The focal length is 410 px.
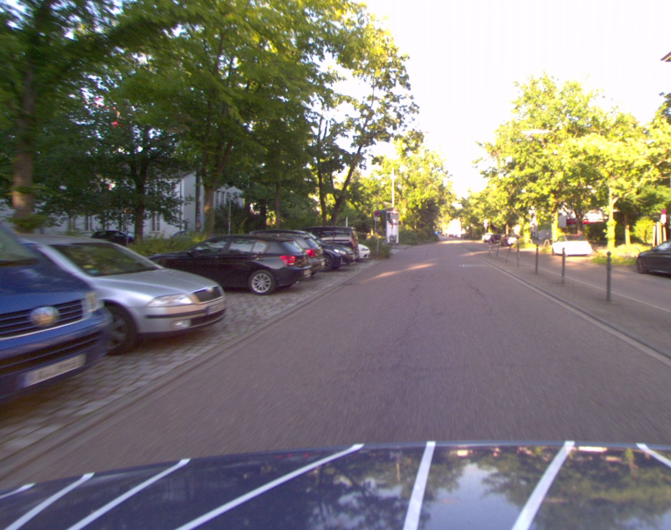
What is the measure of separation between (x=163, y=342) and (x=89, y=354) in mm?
1309

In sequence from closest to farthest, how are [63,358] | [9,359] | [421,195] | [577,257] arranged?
[9,359]
[63,358]
[577,257]
[421,195]

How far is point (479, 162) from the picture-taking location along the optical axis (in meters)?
29.6

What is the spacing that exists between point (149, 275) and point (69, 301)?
2.70 m

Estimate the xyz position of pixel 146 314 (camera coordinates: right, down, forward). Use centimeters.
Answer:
(-219, 59, 584)

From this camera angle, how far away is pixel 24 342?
158 inches

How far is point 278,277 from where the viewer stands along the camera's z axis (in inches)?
407

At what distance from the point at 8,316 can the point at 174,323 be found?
2067 millimetres

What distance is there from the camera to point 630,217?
28.6 metres

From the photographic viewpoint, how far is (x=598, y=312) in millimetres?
6946

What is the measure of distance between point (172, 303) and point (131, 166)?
1875 cm

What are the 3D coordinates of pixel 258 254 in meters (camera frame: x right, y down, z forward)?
(-1.81, -0.32, 11.64)

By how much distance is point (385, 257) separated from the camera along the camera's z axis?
78.7ft

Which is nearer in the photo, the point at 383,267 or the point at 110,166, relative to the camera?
the point at 383,267

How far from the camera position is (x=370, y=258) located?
70.8 ft

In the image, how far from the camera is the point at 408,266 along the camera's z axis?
63.1 ft

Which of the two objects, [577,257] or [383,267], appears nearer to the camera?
[383,267]

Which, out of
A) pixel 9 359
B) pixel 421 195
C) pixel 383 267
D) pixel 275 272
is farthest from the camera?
pixel 421 195

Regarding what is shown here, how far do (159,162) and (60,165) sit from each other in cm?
621

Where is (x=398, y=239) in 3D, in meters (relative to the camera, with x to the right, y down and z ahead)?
(7.70, -2.94, 46.30)

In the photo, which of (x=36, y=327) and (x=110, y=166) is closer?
(x=36, y=327)

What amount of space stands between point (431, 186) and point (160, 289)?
165 feet

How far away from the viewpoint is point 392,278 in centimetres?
1473
